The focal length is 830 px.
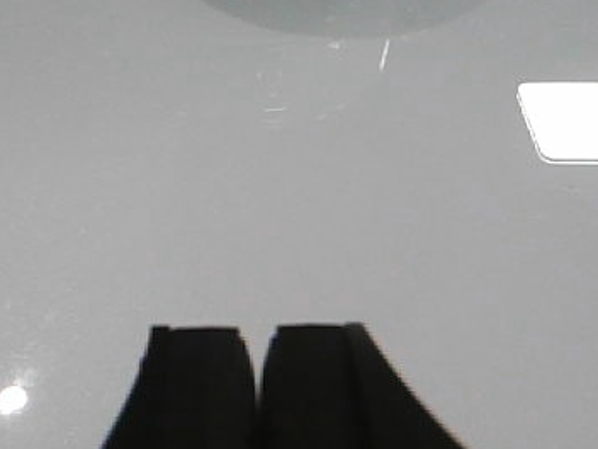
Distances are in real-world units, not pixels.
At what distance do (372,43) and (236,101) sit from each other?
105mm

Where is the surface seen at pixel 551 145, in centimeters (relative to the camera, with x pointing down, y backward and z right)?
(-4.4, -46.5, 13.7)

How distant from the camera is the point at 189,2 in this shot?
0.555m

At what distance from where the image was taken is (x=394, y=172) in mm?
441

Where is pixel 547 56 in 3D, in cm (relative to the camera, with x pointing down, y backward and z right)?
(-10.4, -52.5, 15.4)

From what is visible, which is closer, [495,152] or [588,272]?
[588,272]

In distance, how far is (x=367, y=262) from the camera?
1.310 ft

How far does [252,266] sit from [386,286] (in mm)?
63

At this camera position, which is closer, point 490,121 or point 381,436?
point 381,436

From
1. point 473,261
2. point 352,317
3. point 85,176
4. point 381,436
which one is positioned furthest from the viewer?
point 85,176

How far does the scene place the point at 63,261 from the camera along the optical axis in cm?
39.5

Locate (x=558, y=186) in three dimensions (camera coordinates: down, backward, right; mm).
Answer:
(-20, -443, 133)

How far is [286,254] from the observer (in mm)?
400

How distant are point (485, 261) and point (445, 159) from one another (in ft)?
0.229

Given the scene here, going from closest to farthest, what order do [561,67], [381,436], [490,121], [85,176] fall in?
[381,436] → [85,176] → [490,121] → [561,67]

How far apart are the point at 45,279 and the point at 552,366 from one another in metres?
0.229

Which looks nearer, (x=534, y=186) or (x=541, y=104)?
(x=534, y=186)

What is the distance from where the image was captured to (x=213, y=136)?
45.7 cm

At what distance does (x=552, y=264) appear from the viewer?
1.334 ft

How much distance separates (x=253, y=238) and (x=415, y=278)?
0.078 metres

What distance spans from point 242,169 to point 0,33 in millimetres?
205

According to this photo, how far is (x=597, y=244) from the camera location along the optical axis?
41.8 cm

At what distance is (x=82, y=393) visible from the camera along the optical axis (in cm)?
34.8
